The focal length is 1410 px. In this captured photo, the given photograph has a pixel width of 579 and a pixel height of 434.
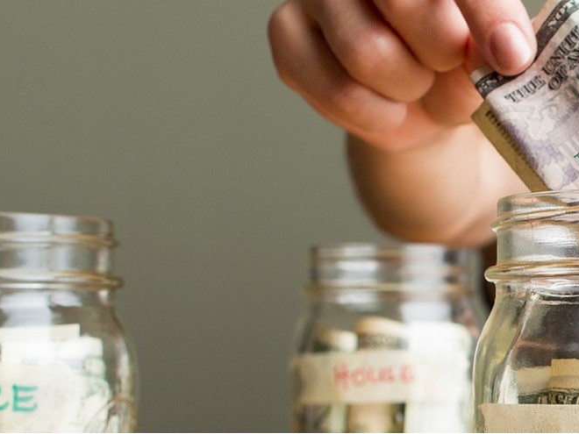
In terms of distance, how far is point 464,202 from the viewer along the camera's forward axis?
3.50 feet

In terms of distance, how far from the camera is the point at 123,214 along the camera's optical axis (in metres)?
2.28

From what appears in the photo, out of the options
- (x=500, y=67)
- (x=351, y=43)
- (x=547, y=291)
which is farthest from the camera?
(x=351, y=43)

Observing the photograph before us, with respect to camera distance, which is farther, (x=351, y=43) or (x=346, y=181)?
(x=346, y=181)

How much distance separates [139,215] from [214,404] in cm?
32

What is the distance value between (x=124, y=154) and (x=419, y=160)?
4.52ft

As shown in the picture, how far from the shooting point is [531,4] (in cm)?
205

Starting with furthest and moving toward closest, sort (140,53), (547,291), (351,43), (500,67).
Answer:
(140,53) > (351,43) > (500,67) > (547,291)

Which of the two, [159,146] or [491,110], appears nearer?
[491,110]

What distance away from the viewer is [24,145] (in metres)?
2.25

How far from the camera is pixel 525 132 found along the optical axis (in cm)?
51

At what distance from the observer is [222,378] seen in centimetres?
231

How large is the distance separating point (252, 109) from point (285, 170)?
110mm

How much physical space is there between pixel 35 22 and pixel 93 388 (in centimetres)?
173

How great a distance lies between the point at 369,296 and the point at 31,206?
1.62 m

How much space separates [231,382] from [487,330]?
6.15 ft

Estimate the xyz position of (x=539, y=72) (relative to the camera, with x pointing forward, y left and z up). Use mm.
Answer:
(525, -93, 55)

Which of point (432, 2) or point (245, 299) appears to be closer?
point (432, 2)

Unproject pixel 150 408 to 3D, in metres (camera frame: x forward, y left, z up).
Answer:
(2.29, 0.21, -0.30)

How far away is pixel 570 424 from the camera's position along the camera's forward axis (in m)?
0.39

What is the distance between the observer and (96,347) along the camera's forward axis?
58 cm

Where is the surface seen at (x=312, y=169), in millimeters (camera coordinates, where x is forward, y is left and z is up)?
(2303, -38, 76)

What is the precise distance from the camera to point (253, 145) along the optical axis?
2291 millimetres
